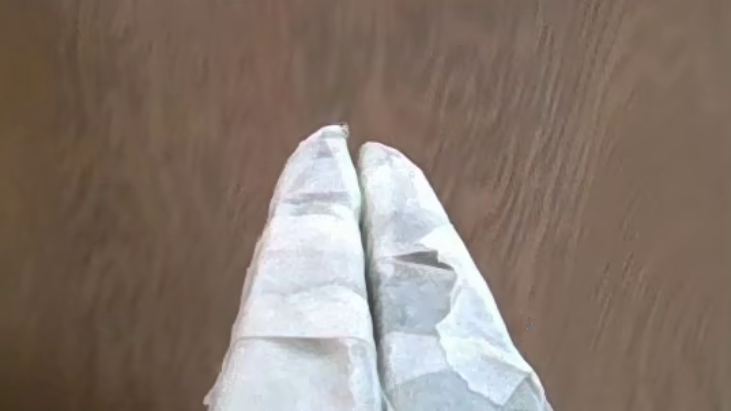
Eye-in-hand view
* **the spot at pixel <730, 278> observed depth:** 766mm.
* **range the spot at pixel <252, 170> to the spot at pixel <57, 188>:** 156mm.
* **est. distance the spot at pixel <628, 308> to the spot at pixel <730, 278>:** 90mm.
* **3D distance between the spot at pixel <530, 157> and the spot at pixel <410, 125>:** 102mm.
* **the spot at pixel <410, 125> depth from viewpoint:** 715mm.
* **the spot at pixel <200, 313> depth value:** 695mm.
